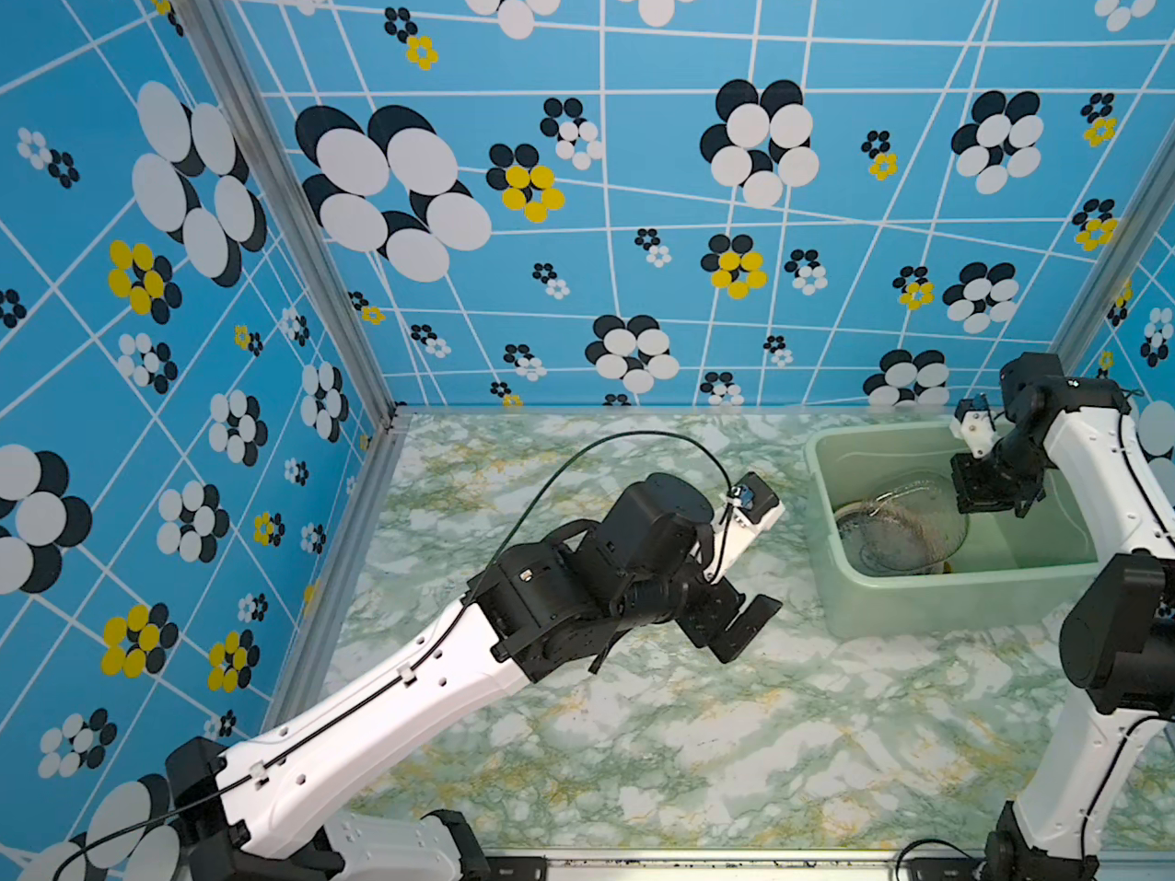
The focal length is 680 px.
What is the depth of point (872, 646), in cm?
94.2
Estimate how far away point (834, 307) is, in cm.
111.7
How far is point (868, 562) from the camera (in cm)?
98.2
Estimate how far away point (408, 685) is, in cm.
42.3
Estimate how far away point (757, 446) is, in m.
1.18
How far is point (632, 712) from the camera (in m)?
0.89
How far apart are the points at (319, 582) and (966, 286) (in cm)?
112.4
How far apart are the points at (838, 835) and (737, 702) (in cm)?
19.1
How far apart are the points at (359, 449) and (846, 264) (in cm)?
88.6
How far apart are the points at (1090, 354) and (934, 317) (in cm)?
25.8
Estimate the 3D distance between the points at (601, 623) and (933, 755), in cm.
60.5
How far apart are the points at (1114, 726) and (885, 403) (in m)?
0.79
